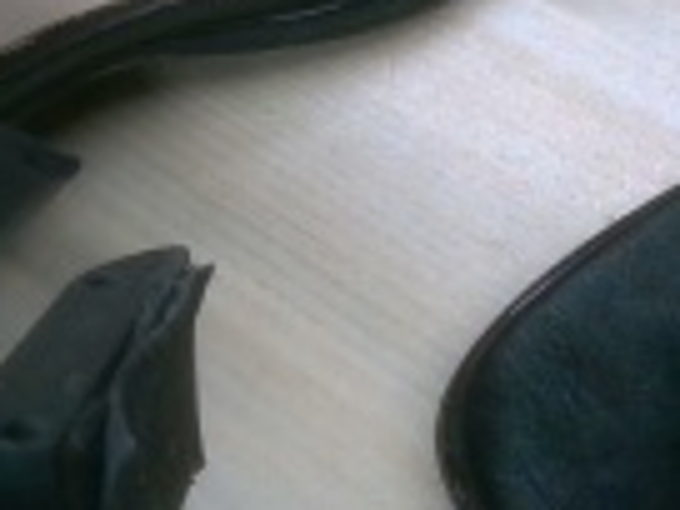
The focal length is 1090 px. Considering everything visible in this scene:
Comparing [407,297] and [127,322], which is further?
[407,297]

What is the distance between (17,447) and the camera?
67mm

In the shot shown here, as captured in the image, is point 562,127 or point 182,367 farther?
point 562,127

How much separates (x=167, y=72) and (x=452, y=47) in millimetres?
45

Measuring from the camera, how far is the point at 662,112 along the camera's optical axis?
5.87 inches

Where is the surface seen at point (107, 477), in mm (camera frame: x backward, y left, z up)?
(-75, 16, -15)

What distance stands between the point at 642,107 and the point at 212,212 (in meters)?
0.064

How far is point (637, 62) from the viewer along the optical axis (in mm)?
152

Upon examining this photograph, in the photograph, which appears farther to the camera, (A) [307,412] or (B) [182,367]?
(A) [307,412]

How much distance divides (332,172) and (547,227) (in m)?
0.032

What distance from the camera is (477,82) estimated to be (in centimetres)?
15.7

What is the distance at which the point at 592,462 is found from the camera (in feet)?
0.403

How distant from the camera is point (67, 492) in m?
0.068

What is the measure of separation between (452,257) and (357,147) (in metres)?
0.022

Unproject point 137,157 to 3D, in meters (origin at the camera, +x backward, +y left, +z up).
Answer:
(-0.168, 0.031, 0.015)

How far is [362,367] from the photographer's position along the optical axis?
0.493ft

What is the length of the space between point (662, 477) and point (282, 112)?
78 mm

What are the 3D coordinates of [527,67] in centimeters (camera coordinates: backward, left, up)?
(-15.6, -2.7, 2.7)

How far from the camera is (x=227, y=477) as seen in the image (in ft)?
0.496

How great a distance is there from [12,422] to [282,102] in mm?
101

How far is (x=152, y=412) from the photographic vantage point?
84 millimetres
